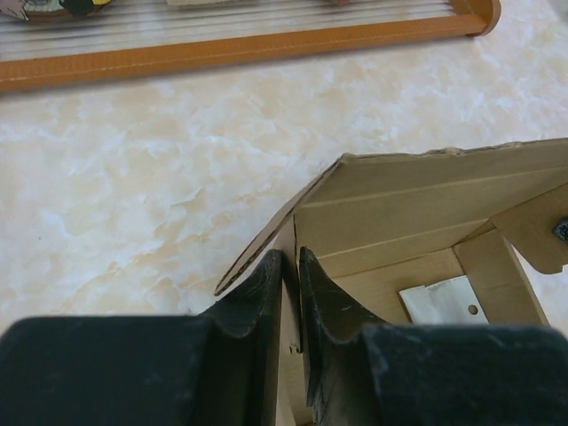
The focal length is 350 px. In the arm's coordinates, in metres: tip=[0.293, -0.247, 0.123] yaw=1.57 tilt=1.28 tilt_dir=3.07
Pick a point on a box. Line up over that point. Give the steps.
Box: at (393, 222)
Spot straight below the gripper: (290, 258)
Error right in the picture ≈ 0.061 m
Error up in the picture ≈ 0.029 m
Picture right, in the arm's axes = (cos(yaw), sin(yaw)) = (cos(1.57), sin(1.57)) = (0.001, 1.000)
Picture up, in the arm's axes = (-sin(yaw), cos(yaw)) = (-1.000, 0.001)
Move = error right × picture right + error up × picture up = 0.061 × (0.001, 1.000) + 0.029 × (-1.000, 0.001) = (-0.029, 0.061) m
Goal = tip + move = (0.293, -0.247) + (-0.029, 0.061) = (0.264, -0.186) m
Length of the move = √((-0.029)² + 0.061²) = 0.068 m
Lined up already (within 0.02 m)? 0.068 ≥ 0.02, so no
